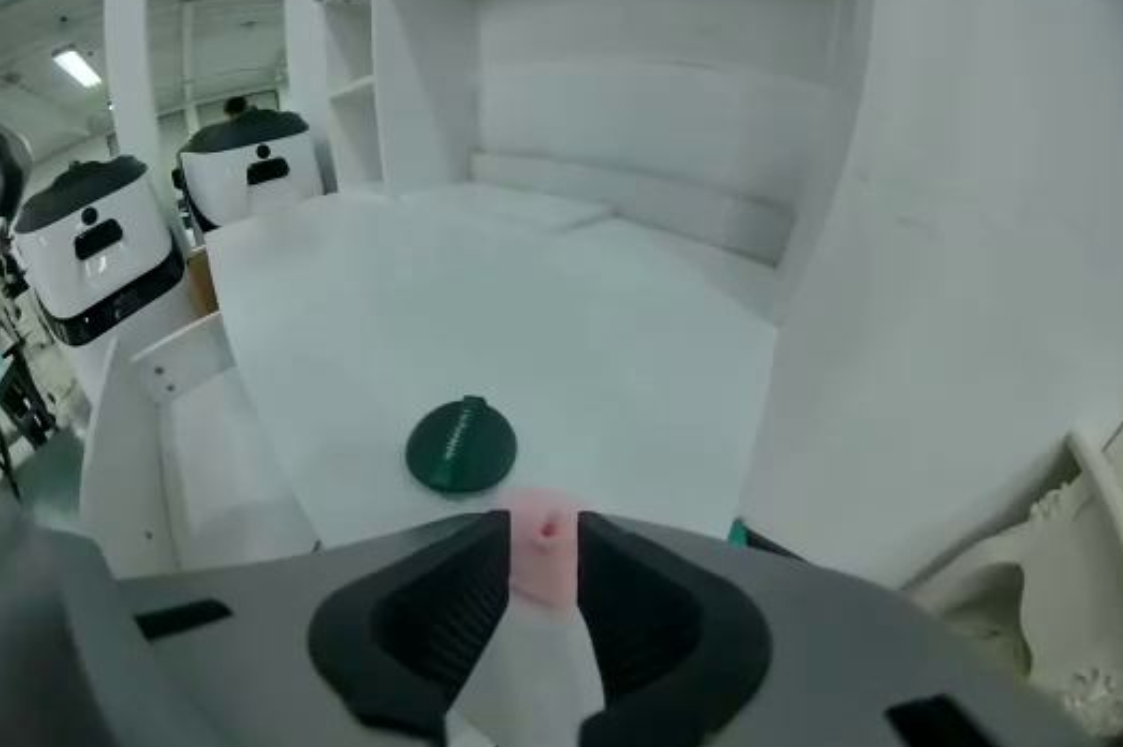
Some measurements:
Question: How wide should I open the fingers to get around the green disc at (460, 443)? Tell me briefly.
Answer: The green disc at (460, 443) is roughly 5.2 cm across.

